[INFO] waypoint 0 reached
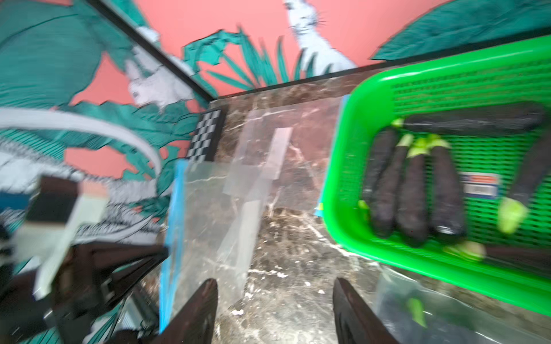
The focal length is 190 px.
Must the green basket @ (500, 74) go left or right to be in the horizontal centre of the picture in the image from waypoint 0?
Left
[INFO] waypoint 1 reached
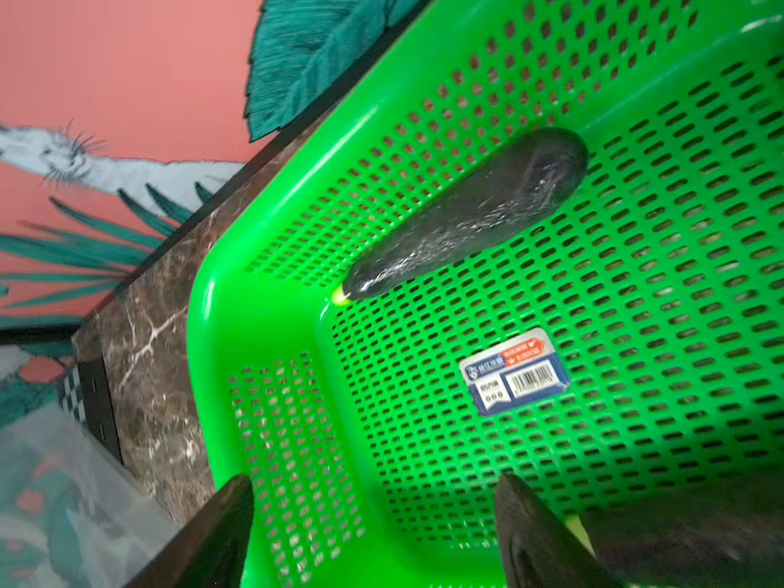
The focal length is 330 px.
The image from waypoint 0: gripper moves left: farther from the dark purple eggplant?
Yep
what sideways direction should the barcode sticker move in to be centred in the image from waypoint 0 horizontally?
Left
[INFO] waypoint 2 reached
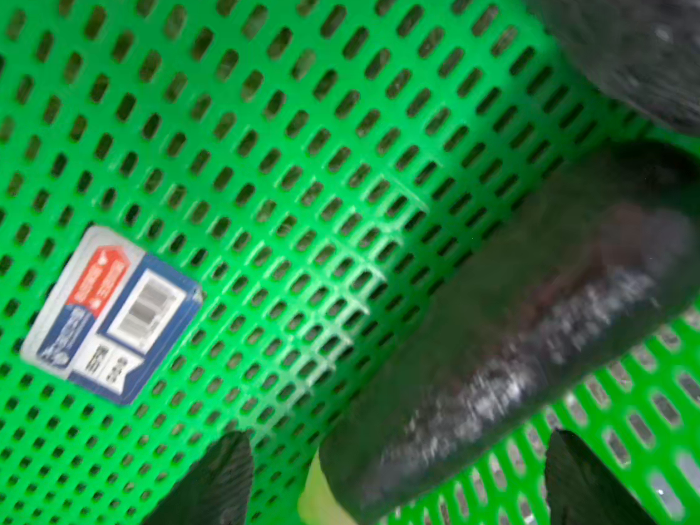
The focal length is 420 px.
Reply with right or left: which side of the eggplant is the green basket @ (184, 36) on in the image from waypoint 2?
Left
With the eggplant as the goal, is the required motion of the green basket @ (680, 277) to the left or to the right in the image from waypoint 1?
Left
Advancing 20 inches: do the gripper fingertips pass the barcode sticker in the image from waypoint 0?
Yep
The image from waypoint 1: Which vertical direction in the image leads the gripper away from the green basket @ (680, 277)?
Down
